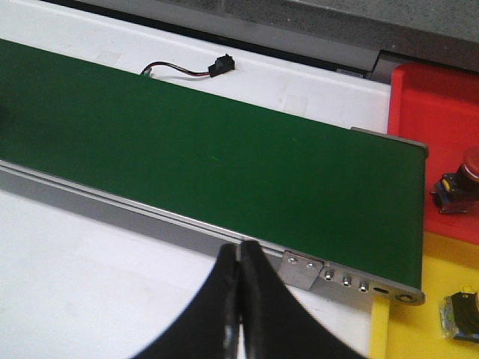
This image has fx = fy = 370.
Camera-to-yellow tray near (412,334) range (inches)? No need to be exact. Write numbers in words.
Thirteen inches.
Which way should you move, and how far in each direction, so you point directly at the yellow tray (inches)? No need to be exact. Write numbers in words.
Six inches right, then seven inches down.
